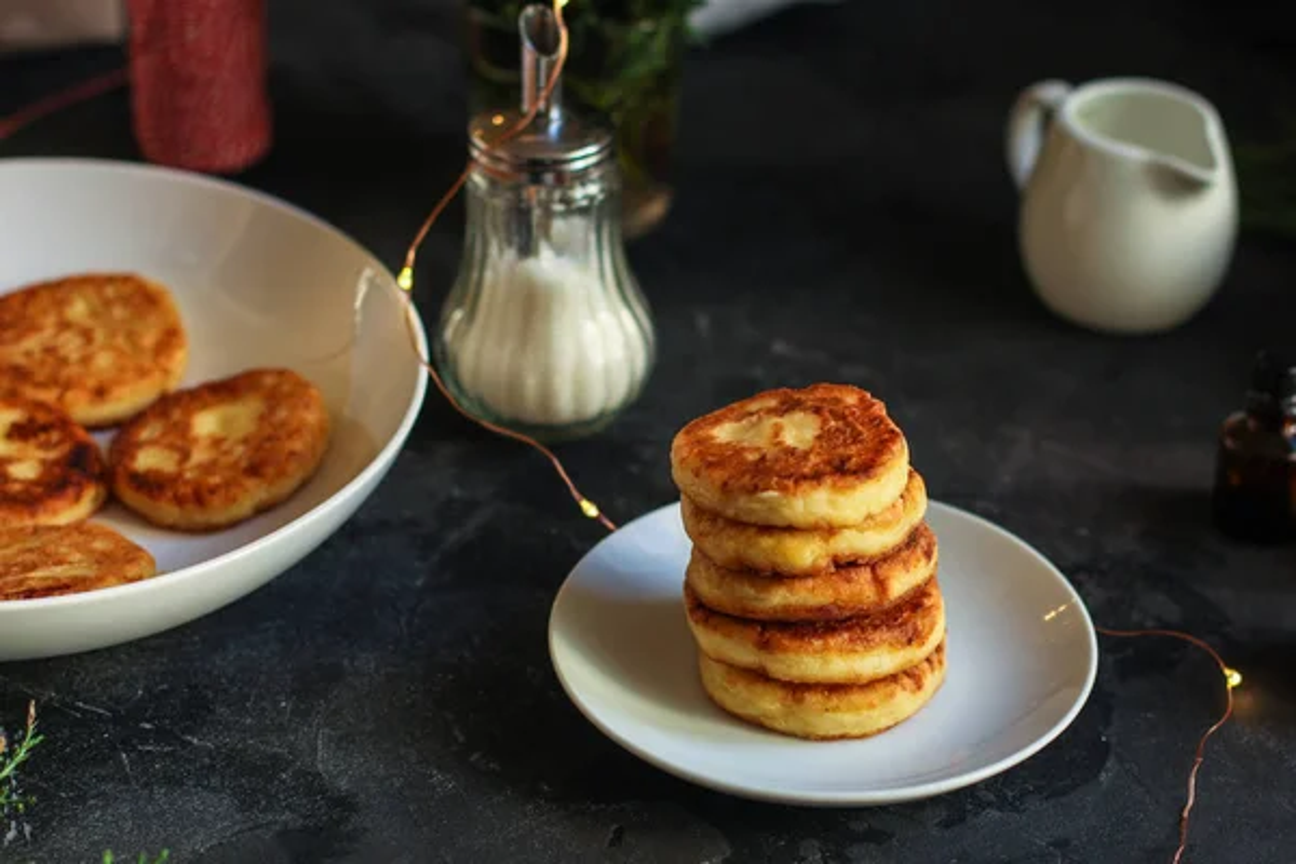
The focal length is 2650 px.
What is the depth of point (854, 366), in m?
1.044
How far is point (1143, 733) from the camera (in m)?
0.842
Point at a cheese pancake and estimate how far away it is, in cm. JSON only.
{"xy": [817, 590], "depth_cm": 78.4}
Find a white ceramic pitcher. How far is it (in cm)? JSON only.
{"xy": [1122, 201], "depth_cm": 102.1}
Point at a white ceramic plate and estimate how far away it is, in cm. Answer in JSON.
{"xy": [895, 765], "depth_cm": 79.5}
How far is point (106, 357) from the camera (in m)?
0.977
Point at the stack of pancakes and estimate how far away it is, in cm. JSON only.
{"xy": [811, 562], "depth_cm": 78.2}
